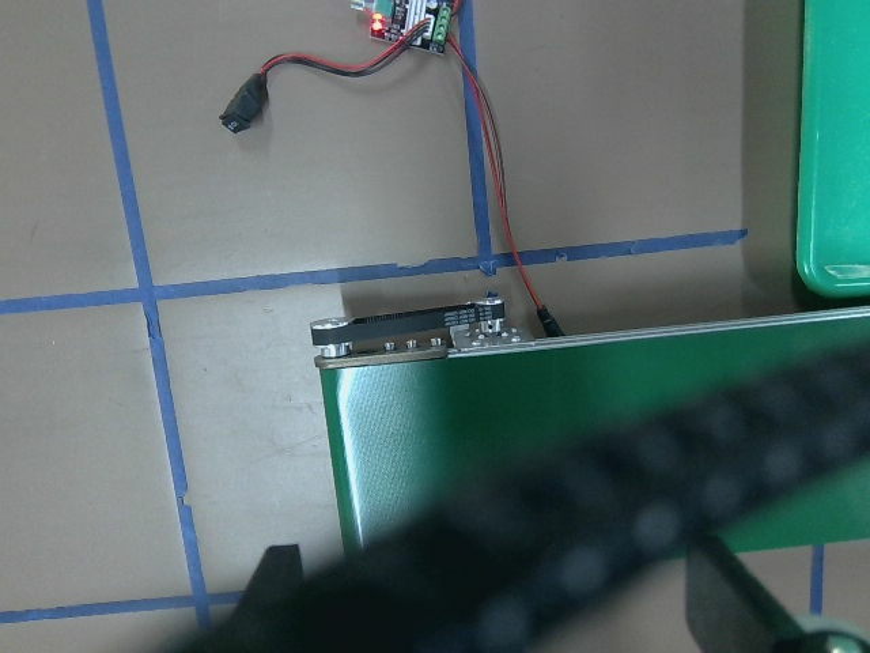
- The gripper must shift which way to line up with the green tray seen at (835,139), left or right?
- Right, no doubt.
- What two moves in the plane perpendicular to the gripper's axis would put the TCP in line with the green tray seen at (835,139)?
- Shift 0.257 m to the right and 0.156 m up.
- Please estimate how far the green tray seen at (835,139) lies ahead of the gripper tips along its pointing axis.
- Around 0.291 m to go.
